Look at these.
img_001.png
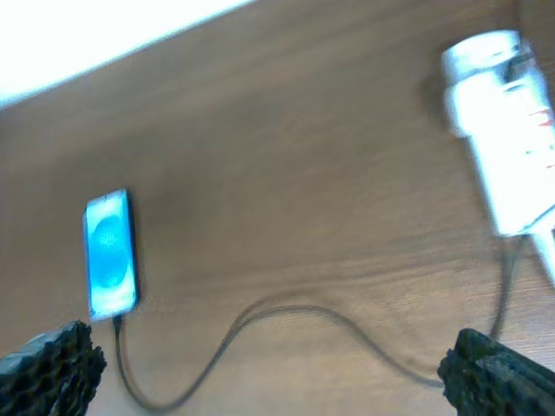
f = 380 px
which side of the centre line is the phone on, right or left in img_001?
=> Left
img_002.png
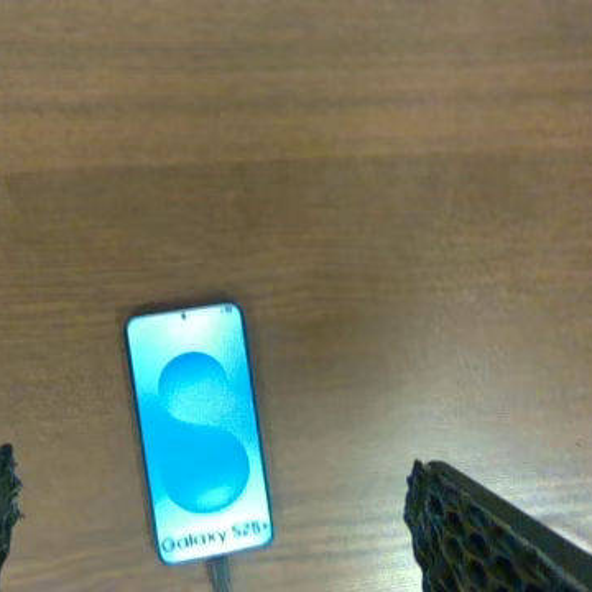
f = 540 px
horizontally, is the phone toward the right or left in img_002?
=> Left
